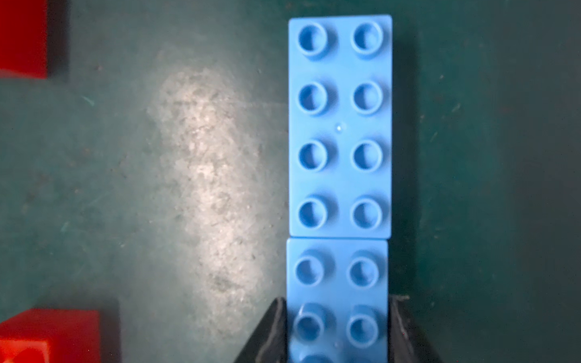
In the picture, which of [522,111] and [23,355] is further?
[23,355]

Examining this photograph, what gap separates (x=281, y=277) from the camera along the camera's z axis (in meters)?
0.115

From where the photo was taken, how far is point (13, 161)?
135 millimetres

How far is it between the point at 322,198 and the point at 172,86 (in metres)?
0.079

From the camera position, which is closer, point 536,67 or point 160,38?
point 536,67

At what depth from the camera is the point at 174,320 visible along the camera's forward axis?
0.414 feet

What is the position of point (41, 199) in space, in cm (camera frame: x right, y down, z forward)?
(-10.6, 0.6, 13.4)

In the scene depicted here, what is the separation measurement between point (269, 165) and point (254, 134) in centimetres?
1.3

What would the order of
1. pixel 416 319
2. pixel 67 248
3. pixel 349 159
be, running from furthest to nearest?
pixel 67 248 > pixel 416 319 > pixel 349 159

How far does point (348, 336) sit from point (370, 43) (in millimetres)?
86

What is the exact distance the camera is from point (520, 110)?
9.0cm

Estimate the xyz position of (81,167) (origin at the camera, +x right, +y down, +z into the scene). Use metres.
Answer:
(-0.088, -0.006, 0.129)

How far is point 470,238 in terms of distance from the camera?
0.098 metres

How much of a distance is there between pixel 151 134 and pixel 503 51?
0.472ft

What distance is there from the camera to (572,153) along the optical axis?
0.288 ft

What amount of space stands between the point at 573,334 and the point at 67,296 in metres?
0.208

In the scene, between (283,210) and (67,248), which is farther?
(67,248)

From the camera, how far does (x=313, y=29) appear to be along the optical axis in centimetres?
8.3

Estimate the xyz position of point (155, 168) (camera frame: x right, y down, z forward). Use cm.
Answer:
(-5.5, -0.6, 12.2)

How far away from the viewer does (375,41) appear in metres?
0.081

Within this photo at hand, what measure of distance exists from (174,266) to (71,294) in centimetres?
4.9

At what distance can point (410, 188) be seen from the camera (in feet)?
0.330

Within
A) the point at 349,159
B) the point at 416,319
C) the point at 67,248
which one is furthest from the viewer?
the point at 67,248
